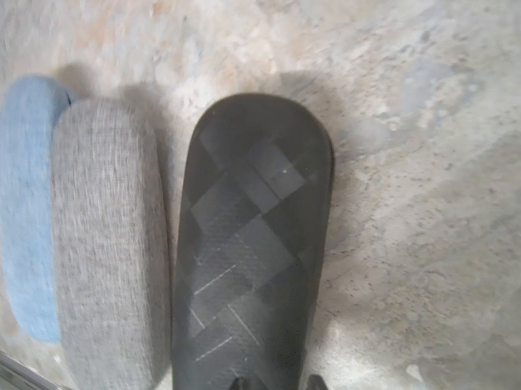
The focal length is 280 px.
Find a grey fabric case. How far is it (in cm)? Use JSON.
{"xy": [109, 220], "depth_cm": 14.3}
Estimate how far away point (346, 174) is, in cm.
12.1
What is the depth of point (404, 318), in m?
0.12
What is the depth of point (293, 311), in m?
0.10
